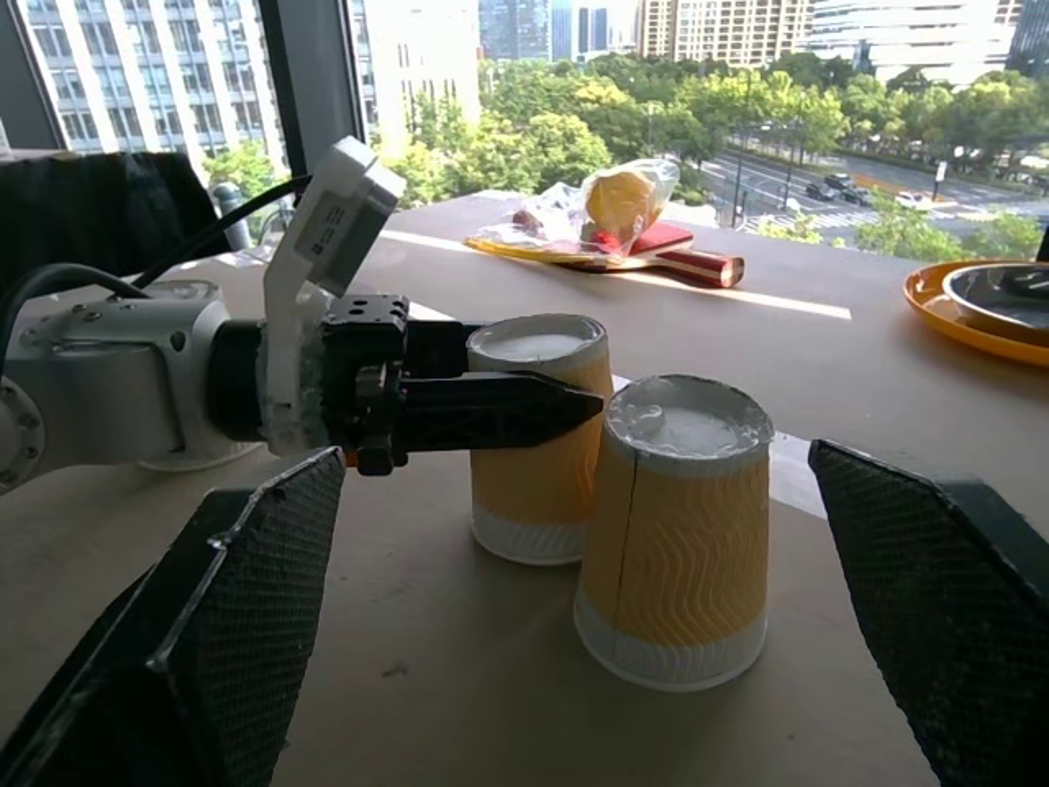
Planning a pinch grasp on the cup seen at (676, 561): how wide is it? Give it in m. 0.058 m
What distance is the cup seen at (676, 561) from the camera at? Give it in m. 0.200 m
